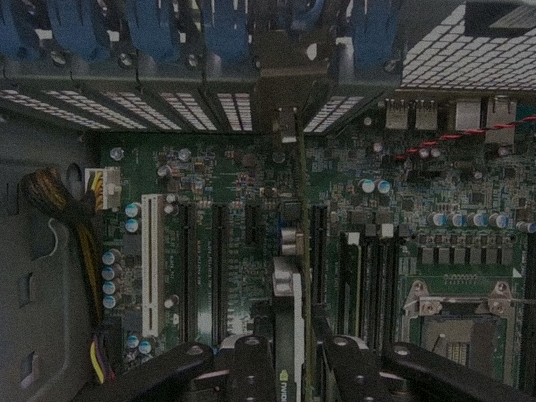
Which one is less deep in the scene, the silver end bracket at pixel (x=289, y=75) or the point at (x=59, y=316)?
silver end bracket at pixel (x=289, y=75)
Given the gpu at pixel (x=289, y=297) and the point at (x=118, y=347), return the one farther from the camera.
point at (x=118, y=347)
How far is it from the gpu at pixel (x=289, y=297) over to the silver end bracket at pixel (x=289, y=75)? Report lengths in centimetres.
7.8
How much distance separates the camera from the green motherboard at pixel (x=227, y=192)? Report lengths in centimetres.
21.6
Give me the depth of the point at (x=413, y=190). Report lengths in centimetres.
21.9
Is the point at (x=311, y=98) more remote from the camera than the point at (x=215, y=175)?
No
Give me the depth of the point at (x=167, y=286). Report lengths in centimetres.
21.7
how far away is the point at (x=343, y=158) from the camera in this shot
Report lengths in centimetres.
21.7
